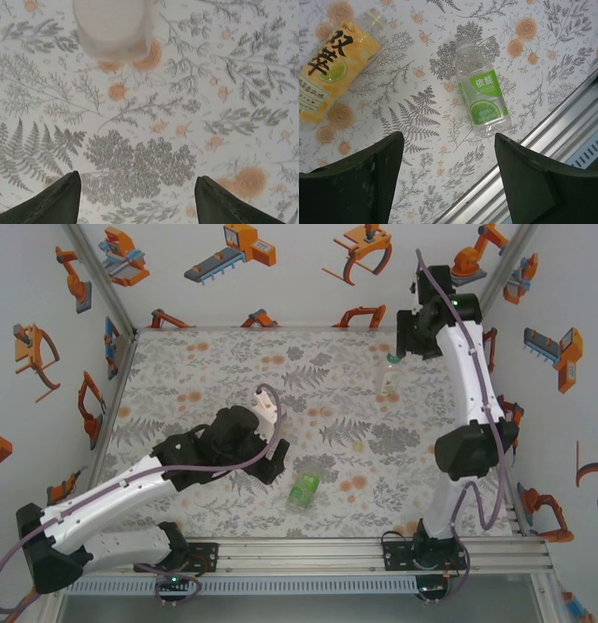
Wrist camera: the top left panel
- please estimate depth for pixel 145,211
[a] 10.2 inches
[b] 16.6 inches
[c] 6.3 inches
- [b]
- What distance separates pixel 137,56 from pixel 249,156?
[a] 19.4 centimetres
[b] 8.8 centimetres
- [a]
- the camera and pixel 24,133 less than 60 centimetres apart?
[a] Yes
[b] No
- [a]
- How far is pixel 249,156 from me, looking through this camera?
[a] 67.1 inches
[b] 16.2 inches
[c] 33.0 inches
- [b]
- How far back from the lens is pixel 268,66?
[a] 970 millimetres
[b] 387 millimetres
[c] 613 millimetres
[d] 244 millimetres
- [b]
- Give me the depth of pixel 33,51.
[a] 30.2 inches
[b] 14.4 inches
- [b]
